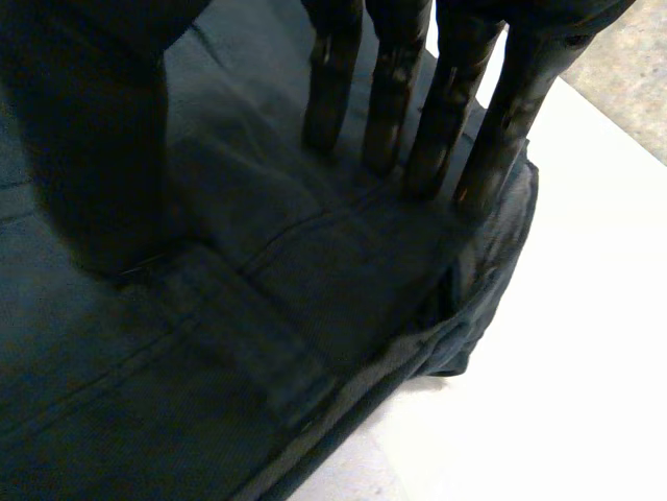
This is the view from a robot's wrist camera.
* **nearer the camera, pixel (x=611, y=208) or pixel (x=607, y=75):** Pixel (x=611, y=208).
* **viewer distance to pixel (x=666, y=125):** 0.48 m.
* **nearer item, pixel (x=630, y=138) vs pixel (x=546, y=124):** Pixel (x=546, y=124).
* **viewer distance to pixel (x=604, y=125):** 0.48 m.
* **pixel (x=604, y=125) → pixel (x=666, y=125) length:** 0.07 m.
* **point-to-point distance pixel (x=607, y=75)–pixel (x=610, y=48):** 0.03 m.
